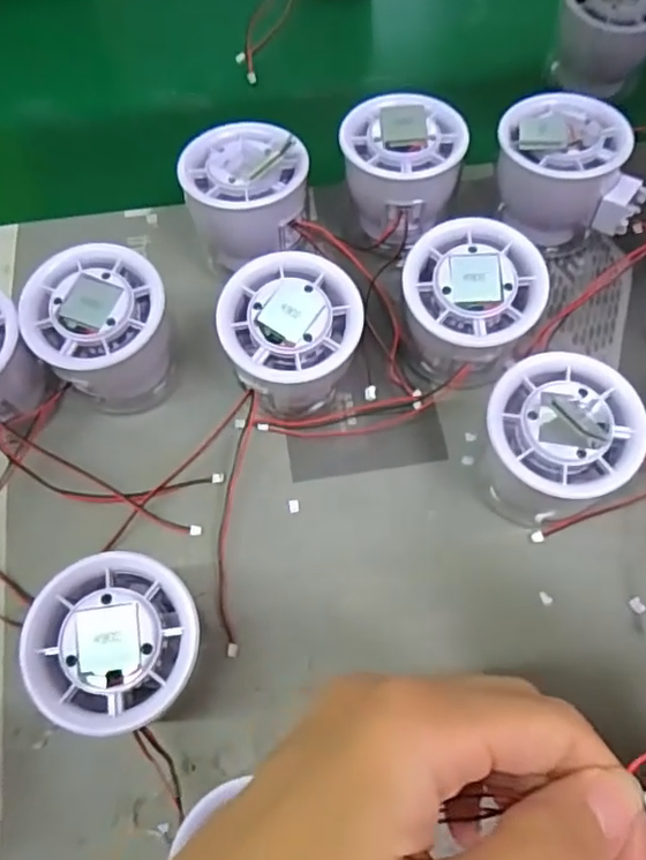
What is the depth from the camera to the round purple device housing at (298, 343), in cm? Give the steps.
Edge pixels: (289, 251), (289, 415)
Physical size across the line of sight ≈ 7.1 cm
Apparent size = 415 - 251 = 164 px
Focal length ≈ 670 px
Distance = focal length × physical size / apparent size = 670 × 7.1 / 164 = 29.0 cm
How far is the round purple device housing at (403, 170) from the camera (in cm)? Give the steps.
Edge pixels: (407, 93), (407, 248)
Physical size across the line of sight ≈ 7.4 cm
Apparent size = 248 - 93 = 155 px
Distance = focal length × physical size / apparent size = 670 × 7.4 / 155 = 32.0 cm
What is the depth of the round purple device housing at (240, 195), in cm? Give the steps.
Edge pixels: (234, 122), (234, 272)
Physical size across the line of sight ≈ 7.1 cm
Apparent size = 272 - 122 = 150 px
Distance = focal length × physical size / apparent size = 670 × 7.1 / 150 = 31.7 cm
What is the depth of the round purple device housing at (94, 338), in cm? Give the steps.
Edge pixels: (105, 243), (105, 411)
Physical size across the line of sight ≈ 7.4 cm
Apparent size = 411 - 243 = 168 px
Distance = focal length × physical size / apparent size = 670 × 7.4 / 168 = 29.5 cm
